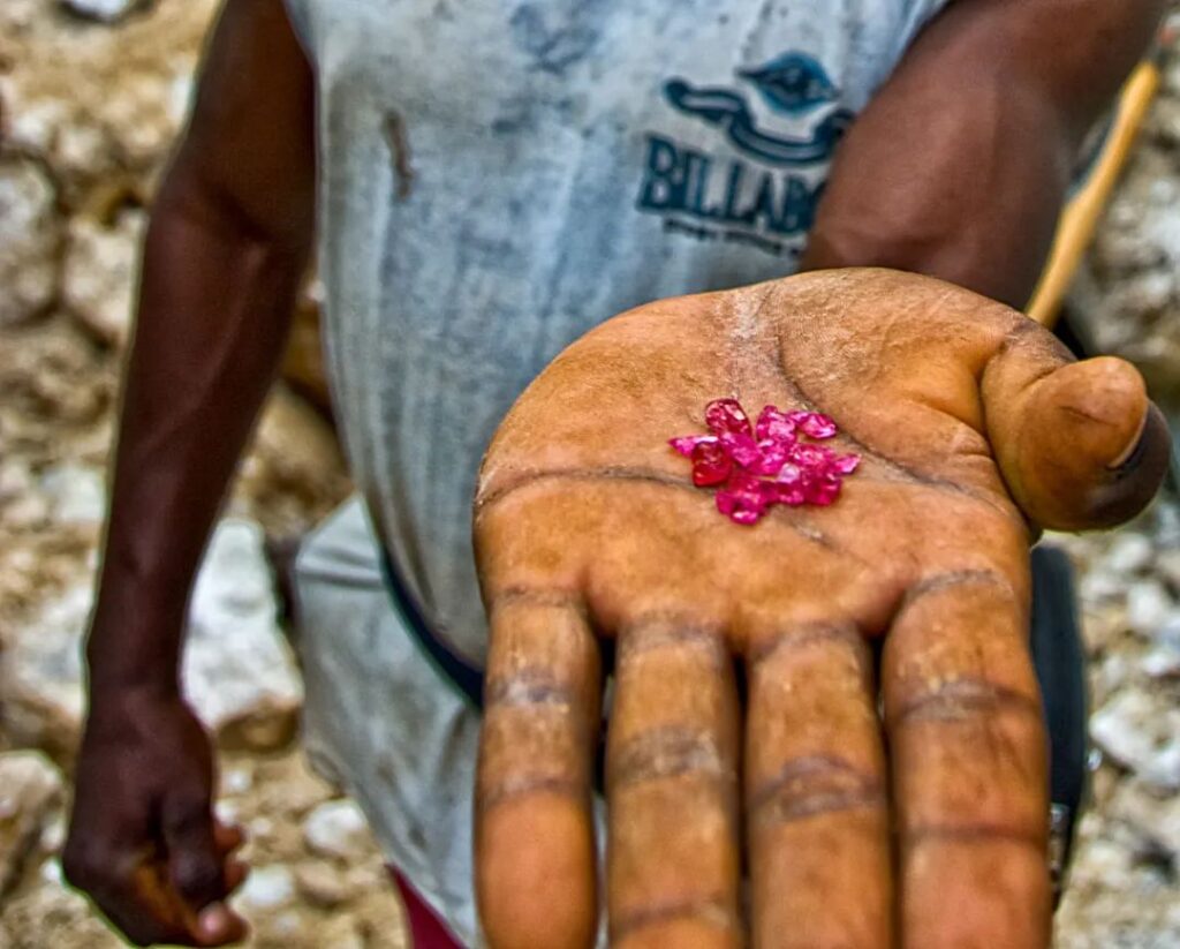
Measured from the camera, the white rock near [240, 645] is 162 cm away.
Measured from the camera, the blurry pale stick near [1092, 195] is 167 cm away.
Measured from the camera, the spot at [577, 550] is 82 cm away.
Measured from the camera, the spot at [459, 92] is 103 cm away.
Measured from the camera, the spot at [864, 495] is 83 cm away.
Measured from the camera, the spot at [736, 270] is 104 cm away.
